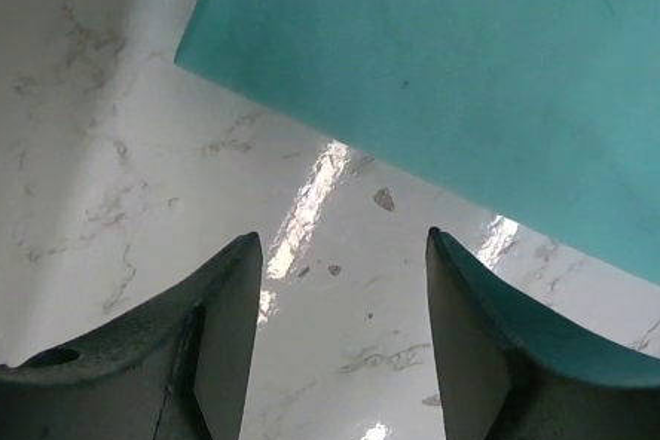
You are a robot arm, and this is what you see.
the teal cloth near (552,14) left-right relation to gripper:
Right.
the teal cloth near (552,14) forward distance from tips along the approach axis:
9 cm.
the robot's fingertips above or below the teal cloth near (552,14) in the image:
Below.
